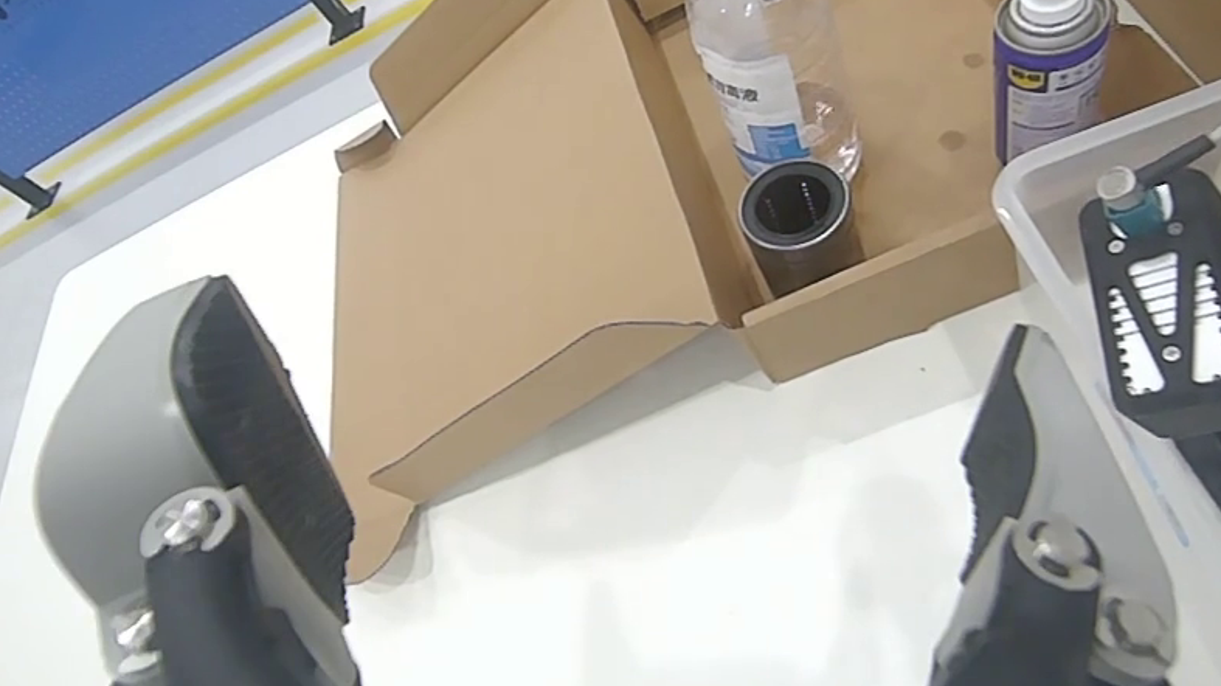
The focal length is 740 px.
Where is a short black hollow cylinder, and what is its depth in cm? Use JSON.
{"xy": [802, 219], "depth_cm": 35.2}
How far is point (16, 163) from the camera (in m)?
2.819
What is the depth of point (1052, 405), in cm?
10.3
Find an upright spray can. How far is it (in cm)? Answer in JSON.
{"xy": [1048, 55], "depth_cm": 29.5}
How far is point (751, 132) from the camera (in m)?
0.365
